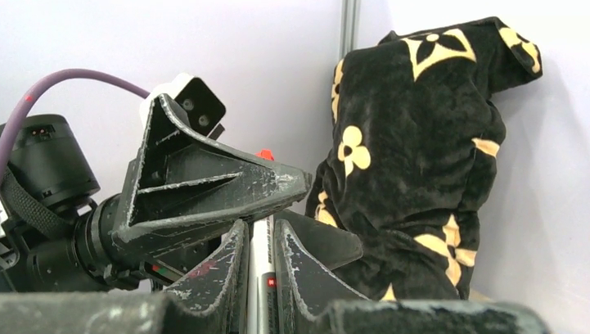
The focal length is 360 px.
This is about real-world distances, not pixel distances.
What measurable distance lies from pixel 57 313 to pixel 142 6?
0.705m

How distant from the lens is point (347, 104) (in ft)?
2.424

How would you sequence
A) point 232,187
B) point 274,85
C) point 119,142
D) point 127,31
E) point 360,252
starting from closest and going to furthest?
point 232,187 < point 360,252 < point 127,31 < point 119,142 < point 274,85

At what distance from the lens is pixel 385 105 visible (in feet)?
2.164

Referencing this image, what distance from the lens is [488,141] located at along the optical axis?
644mm

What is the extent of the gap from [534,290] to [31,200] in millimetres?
834

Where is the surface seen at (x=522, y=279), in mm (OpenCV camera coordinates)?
(454, 225, 721)

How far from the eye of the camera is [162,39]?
2.145 feet

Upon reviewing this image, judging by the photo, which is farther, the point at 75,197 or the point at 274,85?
the point at 274,85

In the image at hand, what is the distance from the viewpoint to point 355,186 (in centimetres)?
64.1

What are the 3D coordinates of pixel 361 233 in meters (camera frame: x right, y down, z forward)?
(0.114, 0.115, 0.617)

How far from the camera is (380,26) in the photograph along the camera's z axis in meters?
0.877

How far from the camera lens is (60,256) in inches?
8.76

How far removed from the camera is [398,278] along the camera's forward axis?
599mm

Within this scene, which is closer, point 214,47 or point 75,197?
point 75,197

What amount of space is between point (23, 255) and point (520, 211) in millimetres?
789

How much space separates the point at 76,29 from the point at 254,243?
0.626m
